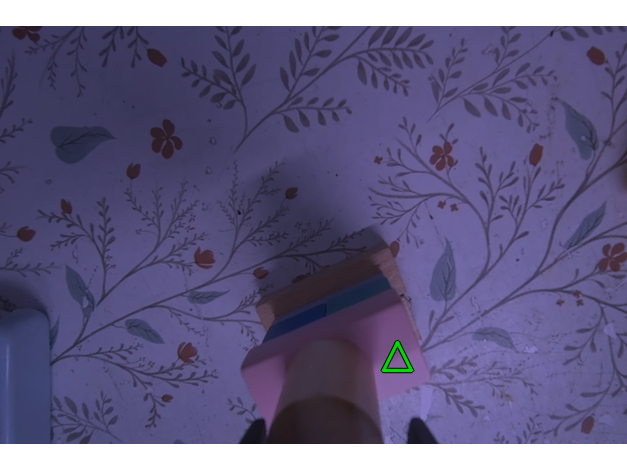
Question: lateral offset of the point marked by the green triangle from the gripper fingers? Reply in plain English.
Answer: The sideways correction needed to align the end effector with the point marked by the green triangle is 0.022m right.

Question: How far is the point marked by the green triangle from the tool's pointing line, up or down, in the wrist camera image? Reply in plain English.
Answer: Relative to where the jaws point in the wrist view, the point marked by the green triangle is 0.005m up.

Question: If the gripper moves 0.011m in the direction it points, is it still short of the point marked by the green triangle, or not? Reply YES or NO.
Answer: YES

